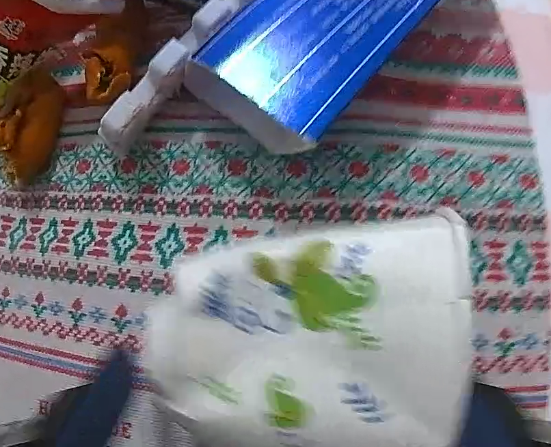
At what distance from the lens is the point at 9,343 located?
0.14 metres

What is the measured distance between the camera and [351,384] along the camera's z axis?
3.74 inches

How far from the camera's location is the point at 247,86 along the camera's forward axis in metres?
0.12

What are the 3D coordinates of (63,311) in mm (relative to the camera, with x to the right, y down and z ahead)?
(-80, 33, 143)

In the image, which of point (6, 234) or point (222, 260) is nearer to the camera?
point (222, 260)

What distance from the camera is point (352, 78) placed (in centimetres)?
12.1

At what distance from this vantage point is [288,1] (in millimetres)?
133

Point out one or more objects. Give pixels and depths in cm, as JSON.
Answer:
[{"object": "squashed paper cup", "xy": [320, 333], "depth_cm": 9.9}]

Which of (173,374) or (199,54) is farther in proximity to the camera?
(199,54)

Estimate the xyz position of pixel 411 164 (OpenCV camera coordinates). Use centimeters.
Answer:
(4.9, -2.2, 14.7)

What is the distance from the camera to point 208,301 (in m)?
0.11

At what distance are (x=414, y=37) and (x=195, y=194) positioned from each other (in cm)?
11.6

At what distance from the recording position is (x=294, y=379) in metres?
0.10

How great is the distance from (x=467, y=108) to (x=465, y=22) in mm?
52

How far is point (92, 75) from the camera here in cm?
14.4

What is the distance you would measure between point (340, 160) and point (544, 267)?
0.09m

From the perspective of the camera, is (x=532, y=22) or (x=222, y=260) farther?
(x=532, y=22)

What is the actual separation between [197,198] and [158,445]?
8.9 cm
